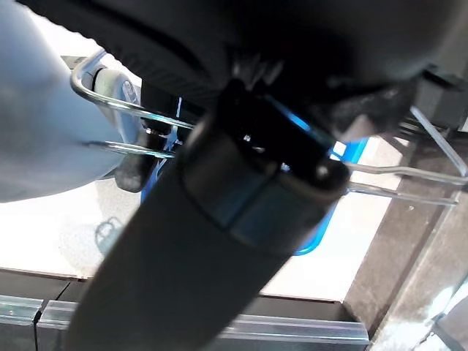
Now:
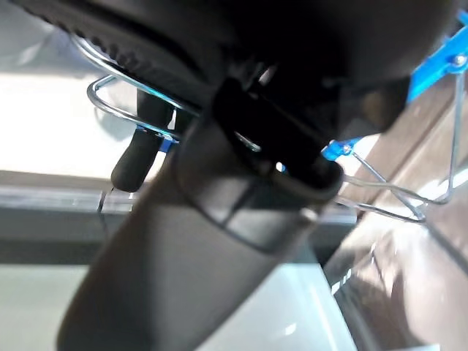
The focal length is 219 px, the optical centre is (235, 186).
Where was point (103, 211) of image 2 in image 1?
[39, 324]
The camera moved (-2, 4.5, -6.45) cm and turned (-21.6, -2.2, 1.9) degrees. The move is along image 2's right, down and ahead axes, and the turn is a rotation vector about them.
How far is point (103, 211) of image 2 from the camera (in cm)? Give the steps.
Same point in image 1: (39, 324)
Lens distortion: too large to triangulate
Depth ≈ 60.2 cm
